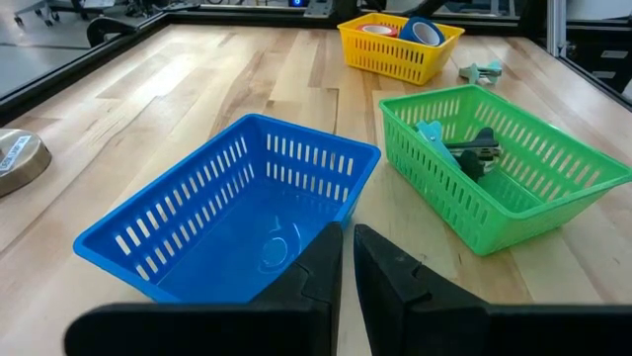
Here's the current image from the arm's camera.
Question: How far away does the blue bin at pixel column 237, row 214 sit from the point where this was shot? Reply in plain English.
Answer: That's 0.257 meters.

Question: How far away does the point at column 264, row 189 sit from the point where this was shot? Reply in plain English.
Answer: That's 0.279 meters.

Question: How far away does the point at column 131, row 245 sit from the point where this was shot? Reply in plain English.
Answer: That's 0.187 meters.

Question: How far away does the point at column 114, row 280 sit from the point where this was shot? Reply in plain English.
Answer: That's 0.213 meters.

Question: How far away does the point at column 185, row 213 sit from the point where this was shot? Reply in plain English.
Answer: That's 0.220 meters.

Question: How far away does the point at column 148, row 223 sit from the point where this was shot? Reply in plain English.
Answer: That's 0.195 meters.

